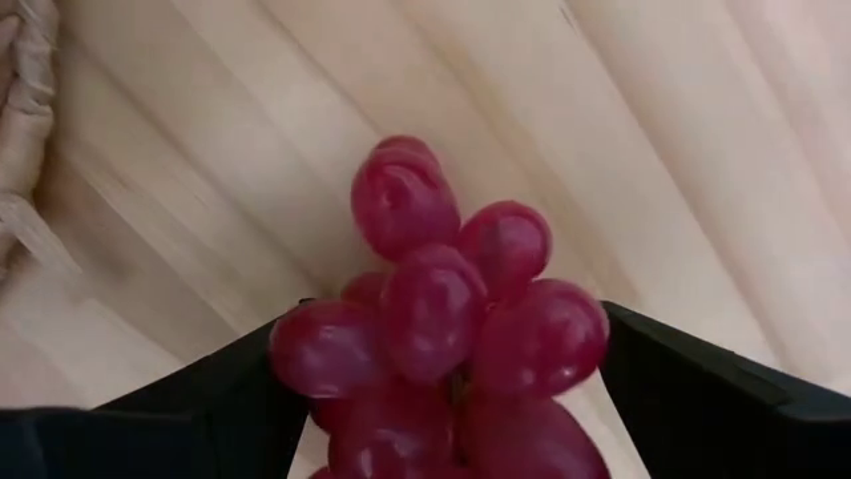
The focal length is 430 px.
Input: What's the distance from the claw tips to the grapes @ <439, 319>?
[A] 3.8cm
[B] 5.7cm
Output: [A] 3.8cm
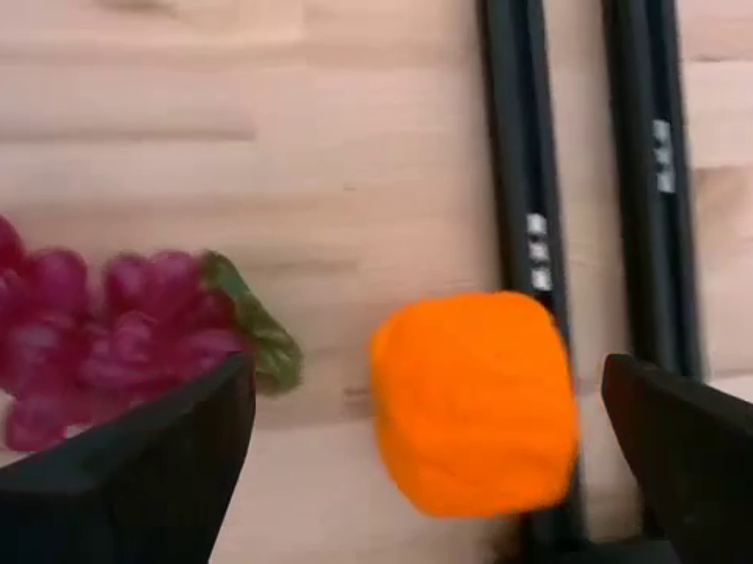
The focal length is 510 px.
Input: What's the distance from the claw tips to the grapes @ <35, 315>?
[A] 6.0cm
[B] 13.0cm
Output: [B] 13.0cm
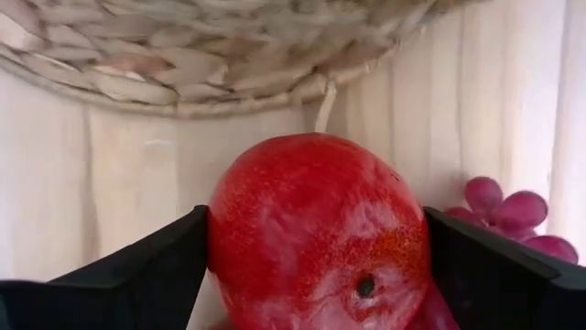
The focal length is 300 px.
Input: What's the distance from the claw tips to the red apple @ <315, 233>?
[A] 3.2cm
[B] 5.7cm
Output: [A] 3.2cm
